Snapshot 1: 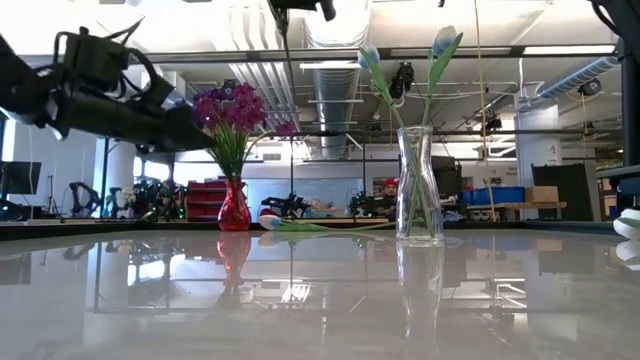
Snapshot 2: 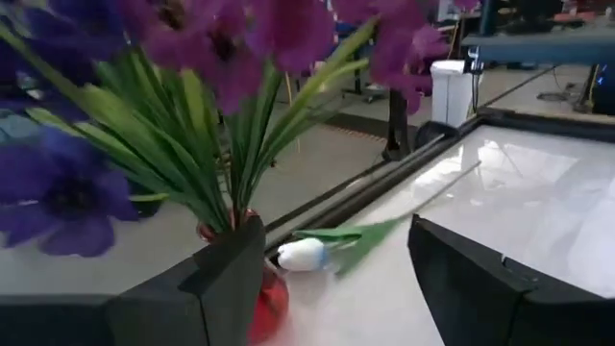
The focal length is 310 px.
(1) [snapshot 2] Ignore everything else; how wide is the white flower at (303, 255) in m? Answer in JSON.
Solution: {"estimate_m": 0.030}
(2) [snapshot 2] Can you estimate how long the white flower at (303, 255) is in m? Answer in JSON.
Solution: {"estimate_m": 0.048}
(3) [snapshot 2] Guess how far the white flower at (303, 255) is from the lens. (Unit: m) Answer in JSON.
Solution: {"estimate_m": 0.299}
